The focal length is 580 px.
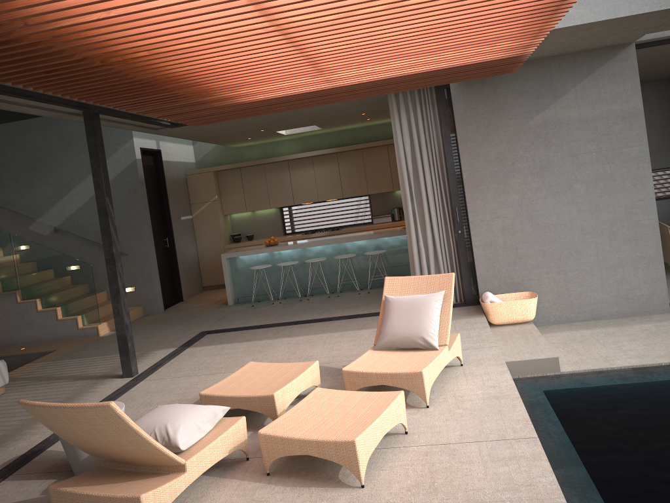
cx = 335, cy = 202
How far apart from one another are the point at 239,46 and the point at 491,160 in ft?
13.8

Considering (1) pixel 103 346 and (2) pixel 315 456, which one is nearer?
(2) pixel 315 456

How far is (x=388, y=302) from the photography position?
209 inches

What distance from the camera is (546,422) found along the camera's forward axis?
4.53 m

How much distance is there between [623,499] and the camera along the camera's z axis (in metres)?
3.39

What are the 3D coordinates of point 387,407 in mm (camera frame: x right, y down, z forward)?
(341, 1325, 3746)

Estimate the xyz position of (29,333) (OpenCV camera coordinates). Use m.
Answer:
(-4.80, 2.04, 9.09)

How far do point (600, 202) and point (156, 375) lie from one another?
18.2ft

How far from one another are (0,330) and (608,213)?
9075mm

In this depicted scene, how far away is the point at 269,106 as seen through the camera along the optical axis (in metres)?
6.56

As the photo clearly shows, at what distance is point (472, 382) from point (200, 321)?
17.5 feet

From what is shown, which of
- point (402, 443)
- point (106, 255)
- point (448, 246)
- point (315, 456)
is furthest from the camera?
point (448, 246)

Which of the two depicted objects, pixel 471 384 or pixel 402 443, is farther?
pixel 471 384

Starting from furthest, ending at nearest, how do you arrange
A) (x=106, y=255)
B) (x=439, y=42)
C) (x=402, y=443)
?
1. (x=106, y=255)
2. (x=439, y=42)
3. (x=402, y=443)

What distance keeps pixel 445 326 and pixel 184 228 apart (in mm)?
7901

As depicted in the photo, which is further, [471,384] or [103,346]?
[103,346]

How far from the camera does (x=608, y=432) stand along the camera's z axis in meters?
4.22

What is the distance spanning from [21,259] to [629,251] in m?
8.81

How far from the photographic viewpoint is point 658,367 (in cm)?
533

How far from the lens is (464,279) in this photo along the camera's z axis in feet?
24.6

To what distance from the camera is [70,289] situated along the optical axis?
9048 mm

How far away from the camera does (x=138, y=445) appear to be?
317cm

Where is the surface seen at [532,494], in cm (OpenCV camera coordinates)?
(104, 153, 304)
